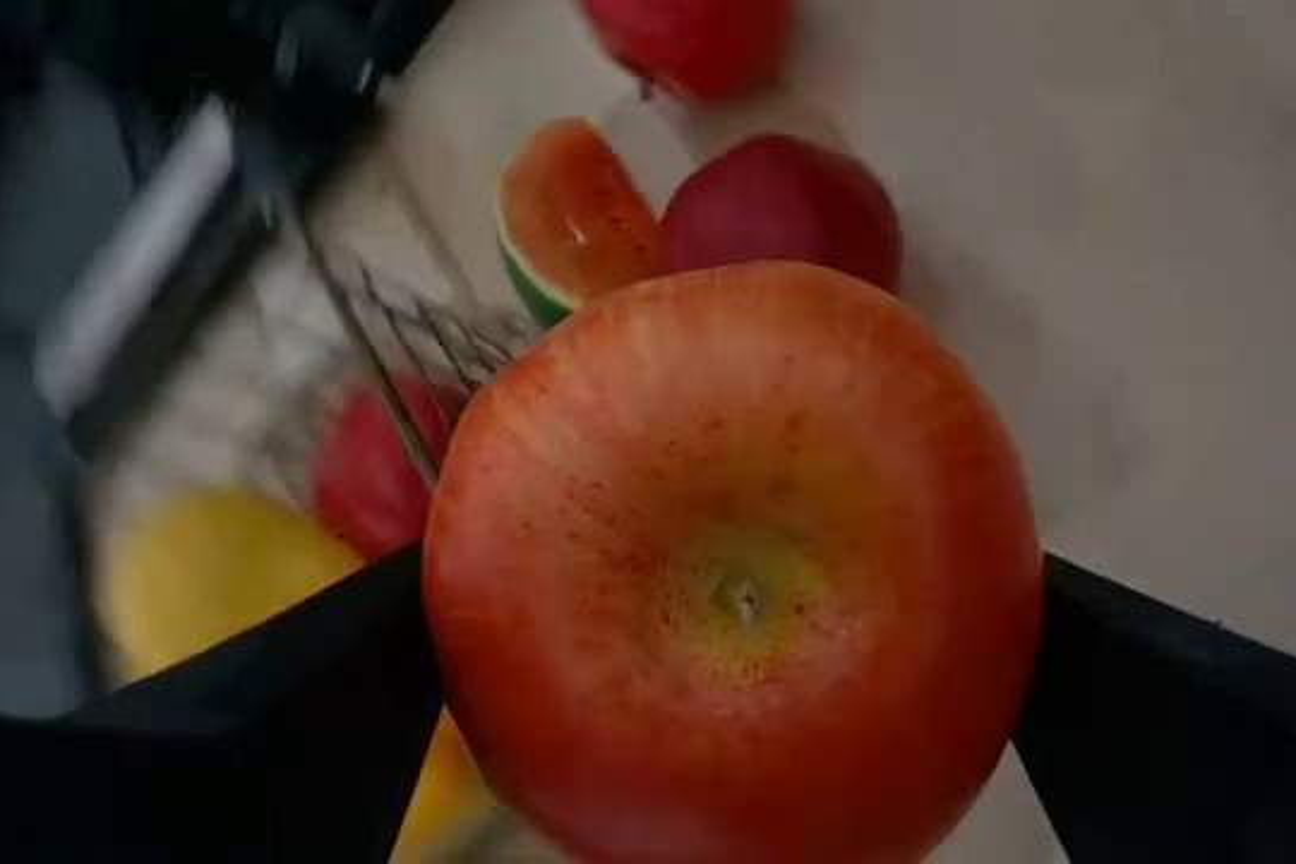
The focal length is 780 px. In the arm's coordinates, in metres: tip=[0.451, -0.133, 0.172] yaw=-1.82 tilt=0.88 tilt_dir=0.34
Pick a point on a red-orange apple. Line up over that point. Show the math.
Red-orange apple: pixel (738, 565)
Going straight down, the gripper lands at: (727, 574)
Error right in the picture: about 0.015 m
Error up in the picture: about -0.003 m
Picture right, in the arm's axes = (cos(yaw), sin(yaw)) = (cos(-1.82), sin(-1.82)) = (-0.247, -0.969)
Picture up, in the arm's axes = (-sin(yaw), cos(yaw)) = (0.969, -0.247)
Move = error right * picture right + error up * picture up = 0.015 * (-0.247, -0.969) + (-0.003) * (0.969, -0.247) = (-0.007, -0.014) m
New position = tip + move = (0.451, -0.133) + (-0.007, -0.014) = (0.444, -0.147) m
Distance to move = sqrt((-0.007)^2 + (-0.014)^2) = 0.016 m
Lined up to begin with (within 0.02 m)? 0.016 < 0.02, so yes
